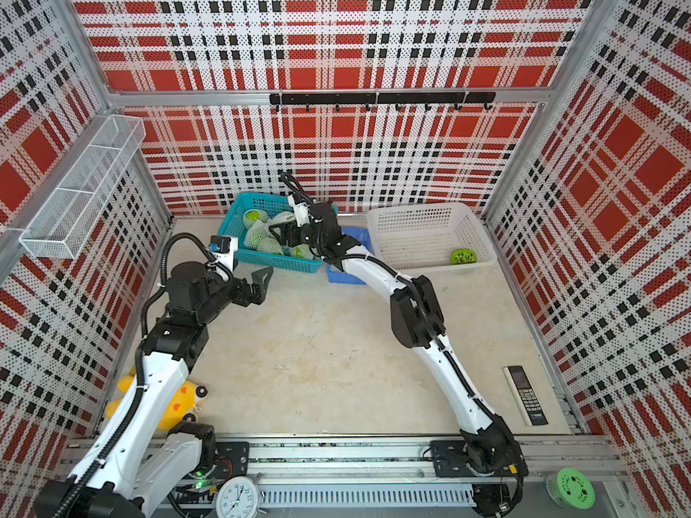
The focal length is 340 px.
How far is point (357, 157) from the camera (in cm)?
109.9
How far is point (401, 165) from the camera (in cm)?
113.1
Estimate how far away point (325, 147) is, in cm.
107.6
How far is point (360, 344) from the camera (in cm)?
91.9
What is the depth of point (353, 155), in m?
1.097
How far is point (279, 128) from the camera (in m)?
1.012
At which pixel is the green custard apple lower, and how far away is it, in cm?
(459, 256), 103.0 cm
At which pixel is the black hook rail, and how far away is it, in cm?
(281, 98), 89.7 cm
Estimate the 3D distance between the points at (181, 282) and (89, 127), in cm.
57.9
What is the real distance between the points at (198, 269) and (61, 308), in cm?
42.3
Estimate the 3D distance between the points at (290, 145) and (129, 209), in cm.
53.6
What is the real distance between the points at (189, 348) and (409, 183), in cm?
92.6
